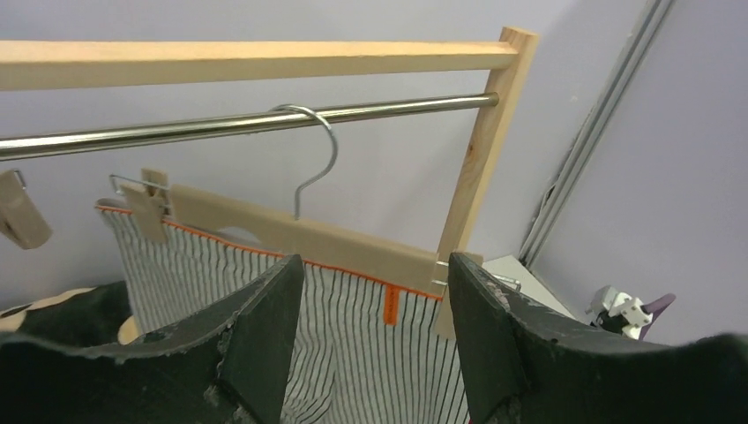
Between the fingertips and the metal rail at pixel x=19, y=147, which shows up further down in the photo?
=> the fingertips
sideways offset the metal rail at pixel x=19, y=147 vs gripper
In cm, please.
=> left: 14.2
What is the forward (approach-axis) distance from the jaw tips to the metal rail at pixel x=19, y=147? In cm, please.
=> 3.6
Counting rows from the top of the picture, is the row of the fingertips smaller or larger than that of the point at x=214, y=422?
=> smaller
